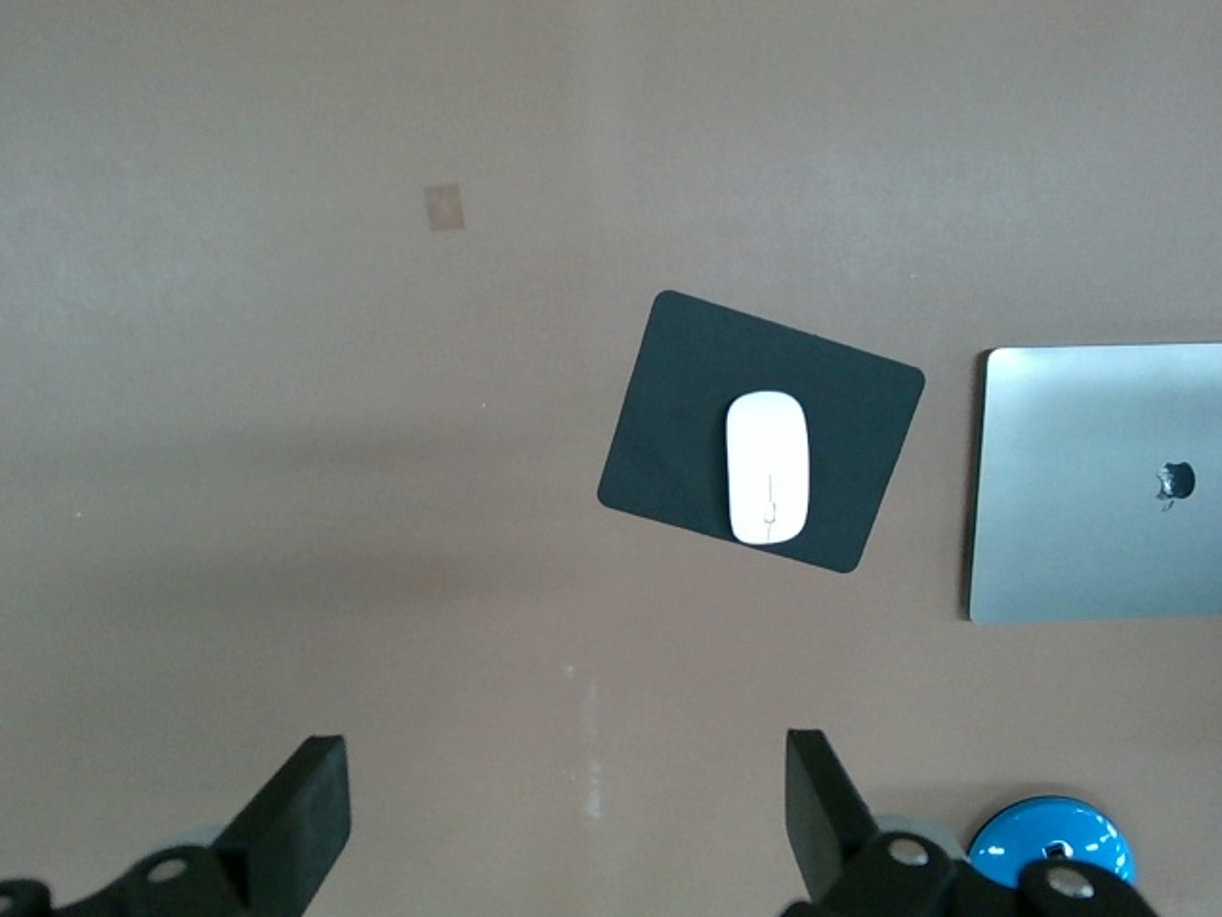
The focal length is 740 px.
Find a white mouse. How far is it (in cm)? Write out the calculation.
Location: (766, 421)
Edge pixels: (767, 392), (767, 543)
Apparent size = 543 − 392 = 151 px
True size ≈ 11.0 cm
Distance from the camera = focal length × true size / apparent size = 740 × 11.0 / 151 = 53.9 cm
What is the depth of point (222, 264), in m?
0.51
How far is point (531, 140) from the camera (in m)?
0.50
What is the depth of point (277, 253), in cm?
50.6
